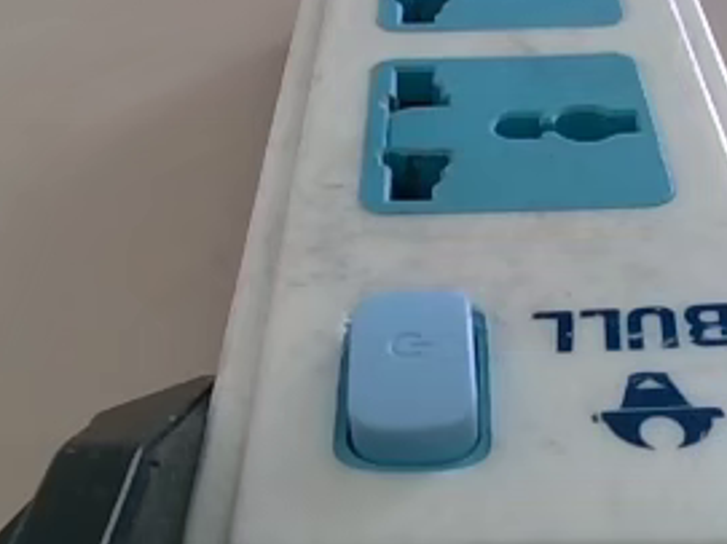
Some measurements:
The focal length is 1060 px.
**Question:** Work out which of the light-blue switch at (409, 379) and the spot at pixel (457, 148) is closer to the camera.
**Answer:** the light-blue switch at (409, 379)

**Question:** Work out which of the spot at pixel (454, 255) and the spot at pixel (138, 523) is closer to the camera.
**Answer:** the spot at pixel (138, 523)

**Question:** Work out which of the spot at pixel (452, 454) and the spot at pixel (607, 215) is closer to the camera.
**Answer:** the spot at pixel (452, 454)

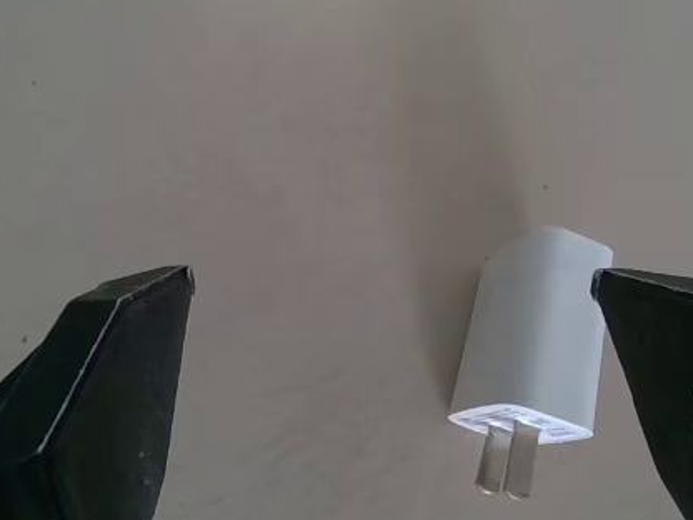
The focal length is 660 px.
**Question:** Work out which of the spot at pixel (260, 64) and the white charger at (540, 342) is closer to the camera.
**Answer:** the white charger at (540, 342)

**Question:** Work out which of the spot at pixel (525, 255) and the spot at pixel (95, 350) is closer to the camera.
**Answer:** the spot at pixel (95, 350)

